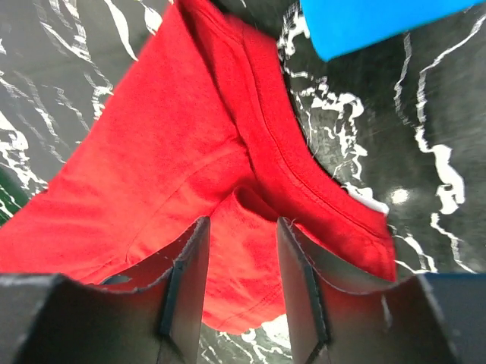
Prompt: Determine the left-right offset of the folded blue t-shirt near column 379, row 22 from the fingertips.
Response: Maybe 6.9 cm to the right.

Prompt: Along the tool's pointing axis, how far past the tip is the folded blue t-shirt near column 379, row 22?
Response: Close to 7.5 cm.

